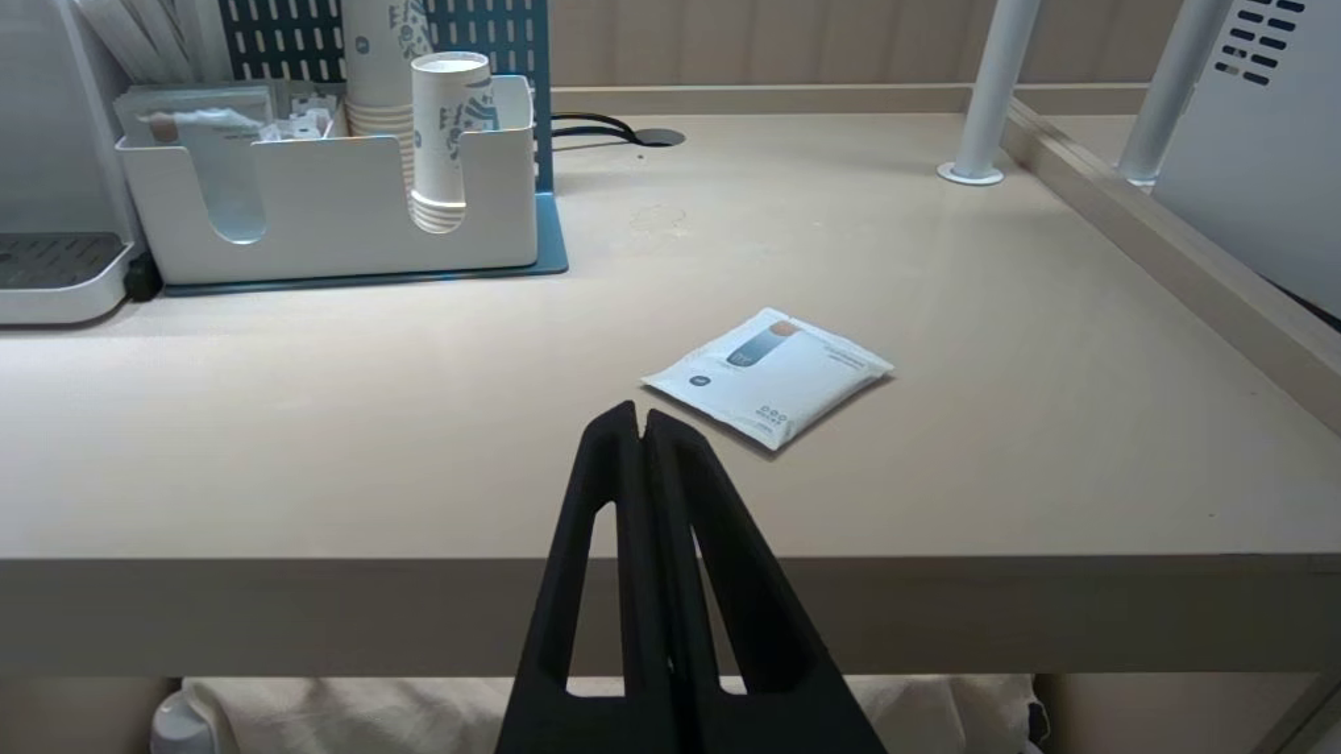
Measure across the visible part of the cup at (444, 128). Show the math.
True span ≈ 5.5 cm
Opposite edges: (413, 129), (495, 127)
Span in pixels = √((495 - 413)² + (129 - 127)²) = 82 px
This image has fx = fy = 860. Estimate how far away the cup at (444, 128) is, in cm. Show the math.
Depth = focal length × true span / span in pixels = 860 × 5.5 / 82 = 57.7 cm
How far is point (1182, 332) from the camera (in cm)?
55.7
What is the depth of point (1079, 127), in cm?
87.7
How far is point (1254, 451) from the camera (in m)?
0.460
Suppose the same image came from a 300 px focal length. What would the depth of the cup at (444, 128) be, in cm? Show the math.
Depth = focal length × true span / span in pixels = 300 × 5.5 / 82 = 20.1 cm
